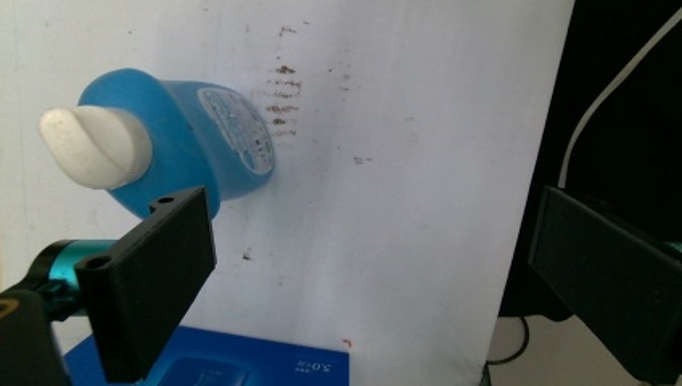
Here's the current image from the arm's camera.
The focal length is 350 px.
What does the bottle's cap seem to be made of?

The cap seems to be made of plastic.

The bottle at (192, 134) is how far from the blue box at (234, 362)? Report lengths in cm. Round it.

24

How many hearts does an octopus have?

Three hearts

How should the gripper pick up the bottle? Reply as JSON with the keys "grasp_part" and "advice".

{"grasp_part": "body", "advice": "Close the jaws gently around the sides and keep it upright so nothing spills."}

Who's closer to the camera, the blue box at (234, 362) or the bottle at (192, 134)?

bottle

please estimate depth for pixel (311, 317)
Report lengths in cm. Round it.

35

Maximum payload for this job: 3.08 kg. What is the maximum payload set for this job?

The maximum payload for this job is 3.08 kg.

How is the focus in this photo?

Slightly soft, but objects are recognisable

